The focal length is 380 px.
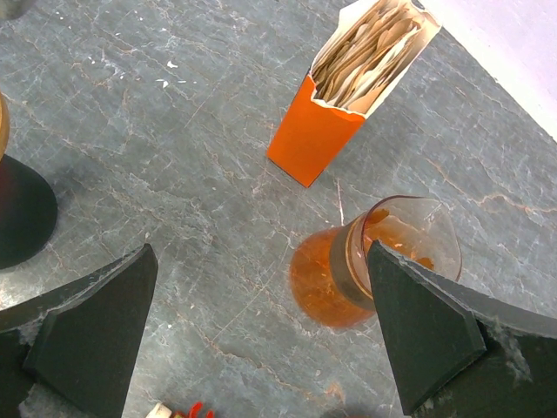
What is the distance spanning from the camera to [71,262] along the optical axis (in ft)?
0.991

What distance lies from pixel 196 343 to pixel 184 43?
30.5 centimetres

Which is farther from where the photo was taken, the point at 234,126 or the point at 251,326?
the point at 234,126

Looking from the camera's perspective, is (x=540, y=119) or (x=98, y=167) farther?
(x=540, y=119)

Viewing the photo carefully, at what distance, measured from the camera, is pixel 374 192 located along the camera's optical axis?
0.401 meters

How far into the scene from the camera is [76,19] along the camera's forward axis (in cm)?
37.6

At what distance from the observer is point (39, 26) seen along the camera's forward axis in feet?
1.190

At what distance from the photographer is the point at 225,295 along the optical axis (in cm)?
32.6

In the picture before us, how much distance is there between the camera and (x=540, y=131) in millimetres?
499

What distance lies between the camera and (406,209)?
0.845 ft

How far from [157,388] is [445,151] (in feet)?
1.272

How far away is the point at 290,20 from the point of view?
0.450 meters

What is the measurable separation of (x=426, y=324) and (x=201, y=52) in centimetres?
38.3

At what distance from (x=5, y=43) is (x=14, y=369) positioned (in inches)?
15.80

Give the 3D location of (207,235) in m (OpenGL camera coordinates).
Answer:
(-0.065, -0.024, -0.339)

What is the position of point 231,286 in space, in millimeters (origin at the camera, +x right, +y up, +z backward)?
(-42, -69, -330)

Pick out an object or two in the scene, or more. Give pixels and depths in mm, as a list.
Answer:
- bench (160, 157): 352 mm
- coffee filters (363, 48): 291 mm

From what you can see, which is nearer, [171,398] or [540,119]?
[171,398]
